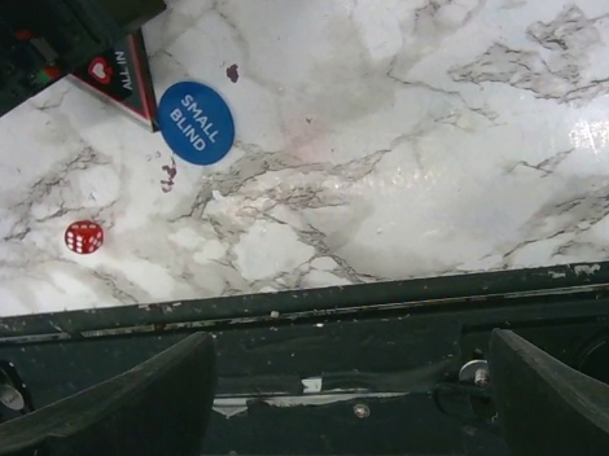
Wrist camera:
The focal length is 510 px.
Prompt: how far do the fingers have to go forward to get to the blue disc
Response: About 18.6 centimeters

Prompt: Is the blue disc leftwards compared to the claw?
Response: Yes

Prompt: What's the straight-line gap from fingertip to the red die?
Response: About 27.8 centimeters

